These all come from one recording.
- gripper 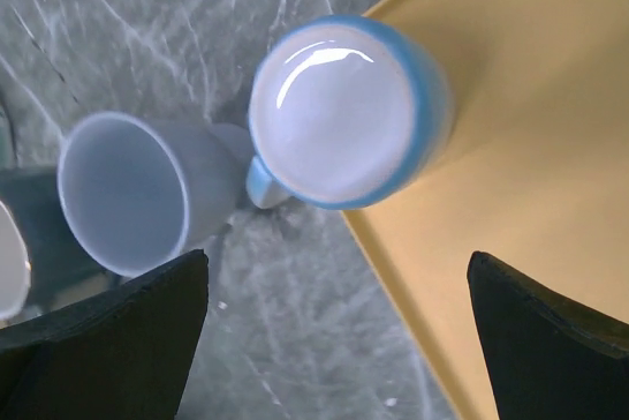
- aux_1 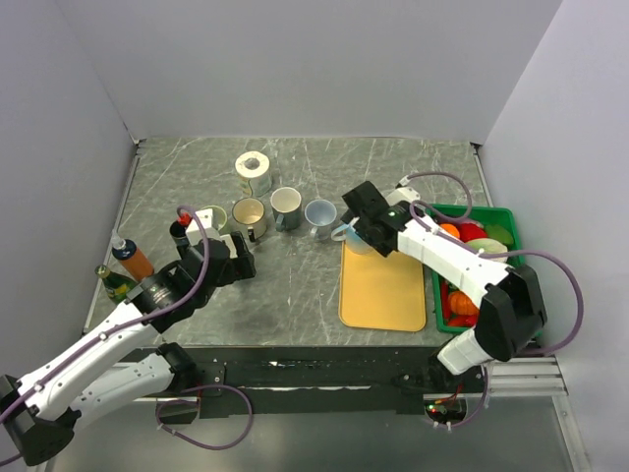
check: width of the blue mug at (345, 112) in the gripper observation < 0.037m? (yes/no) no
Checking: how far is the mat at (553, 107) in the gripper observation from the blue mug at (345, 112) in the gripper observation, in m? 0.123m
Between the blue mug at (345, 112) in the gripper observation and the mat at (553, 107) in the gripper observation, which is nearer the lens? the blue mug
